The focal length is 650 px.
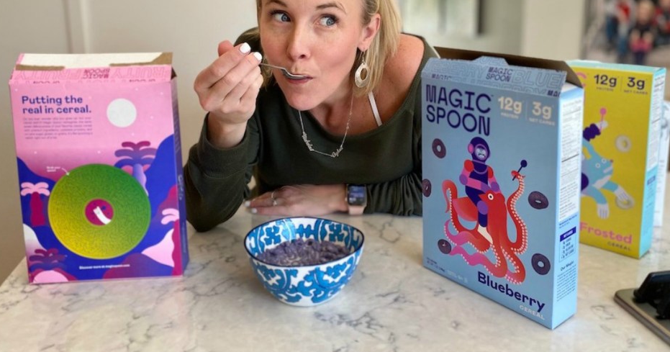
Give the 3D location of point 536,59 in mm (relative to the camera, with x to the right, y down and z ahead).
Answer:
(235, -136, 751)

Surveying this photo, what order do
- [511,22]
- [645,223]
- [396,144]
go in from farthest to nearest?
[511,22], [396,144], [645,223]

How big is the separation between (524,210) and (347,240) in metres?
0.27

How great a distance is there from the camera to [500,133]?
77cm

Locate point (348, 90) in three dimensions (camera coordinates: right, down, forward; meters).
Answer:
(0.03, -0.17, 1.27)

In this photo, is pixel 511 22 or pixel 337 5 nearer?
pixel 337 5

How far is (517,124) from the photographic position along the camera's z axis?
75 centimetres

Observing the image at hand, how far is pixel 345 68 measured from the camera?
3.72ft

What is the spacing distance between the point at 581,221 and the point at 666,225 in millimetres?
182

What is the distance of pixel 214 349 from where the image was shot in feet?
2.45

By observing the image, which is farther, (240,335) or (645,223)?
(645,223)

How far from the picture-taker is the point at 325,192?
1.19 metres

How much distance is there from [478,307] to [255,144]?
59 centimetres

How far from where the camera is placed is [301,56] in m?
1.02

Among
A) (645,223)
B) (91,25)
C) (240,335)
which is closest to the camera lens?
(240,335)

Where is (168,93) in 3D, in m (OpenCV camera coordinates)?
(-0.22, -0.11, 0.87)

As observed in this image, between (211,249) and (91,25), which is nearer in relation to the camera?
(211,249)

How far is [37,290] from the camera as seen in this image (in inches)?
35.7

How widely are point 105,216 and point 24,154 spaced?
0.44 ft

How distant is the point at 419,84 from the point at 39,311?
2.47 feet

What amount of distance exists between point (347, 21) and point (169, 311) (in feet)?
1.76

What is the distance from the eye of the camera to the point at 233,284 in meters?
0.91

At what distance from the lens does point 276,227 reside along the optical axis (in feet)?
3.09
